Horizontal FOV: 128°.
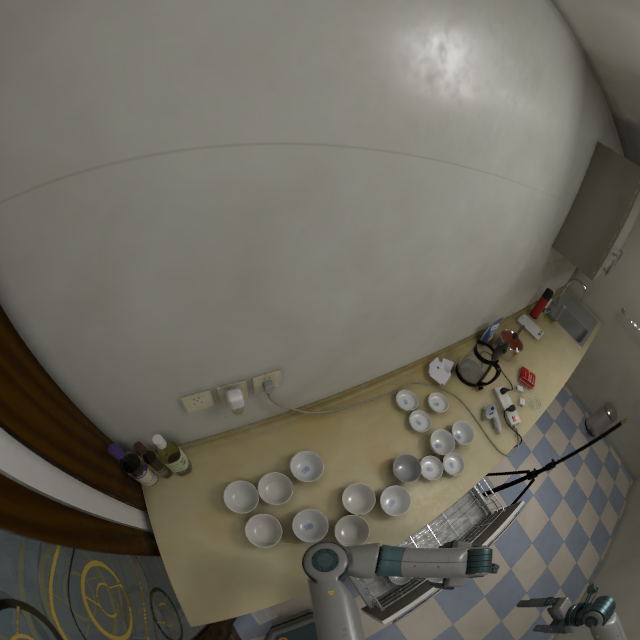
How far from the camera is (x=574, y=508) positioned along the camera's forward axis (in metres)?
1.419

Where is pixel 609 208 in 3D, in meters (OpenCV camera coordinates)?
(1.523, -0.587, 0.857)

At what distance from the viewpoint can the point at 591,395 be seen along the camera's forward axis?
216.4 centimetres

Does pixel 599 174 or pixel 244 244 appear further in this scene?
pixel 599 174

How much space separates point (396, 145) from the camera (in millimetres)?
466

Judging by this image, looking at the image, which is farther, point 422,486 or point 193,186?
point 422,486

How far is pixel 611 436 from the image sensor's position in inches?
73.75

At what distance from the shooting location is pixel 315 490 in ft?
2.767

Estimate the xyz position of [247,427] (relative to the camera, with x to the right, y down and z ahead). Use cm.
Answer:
(-25.8, 38.2, 94.4)

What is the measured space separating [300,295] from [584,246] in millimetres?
1615

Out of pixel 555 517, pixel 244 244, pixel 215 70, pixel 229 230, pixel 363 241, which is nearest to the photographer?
pixel 215 70

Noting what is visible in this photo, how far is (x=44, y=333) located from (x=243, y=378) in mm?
518

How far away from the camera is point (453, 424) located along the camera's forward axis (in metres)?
1.086

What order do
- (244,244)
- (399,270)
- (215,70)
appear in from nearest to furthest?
(215,70), (244,244), (399,270)

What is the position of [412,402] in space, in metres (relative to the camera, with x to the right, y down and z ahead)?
(0.395, 0.352, 1.140)

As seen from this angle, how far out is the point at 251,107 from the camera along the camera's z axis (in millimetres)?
320

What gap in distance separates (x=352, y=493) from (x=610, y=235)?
5.790 ft

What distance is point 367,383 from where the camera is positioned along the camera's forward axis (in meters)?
1.154

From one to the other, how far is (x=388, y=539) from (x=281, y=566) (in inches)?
14.11

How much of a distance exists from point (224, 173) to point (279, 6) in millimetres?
276

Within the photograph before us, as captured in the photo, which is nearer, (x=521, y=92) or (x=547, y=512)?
(x=521, y=92)

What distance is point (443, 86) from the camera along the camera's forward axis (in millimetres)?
396

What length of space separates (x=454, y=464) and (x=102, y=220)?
1280mm
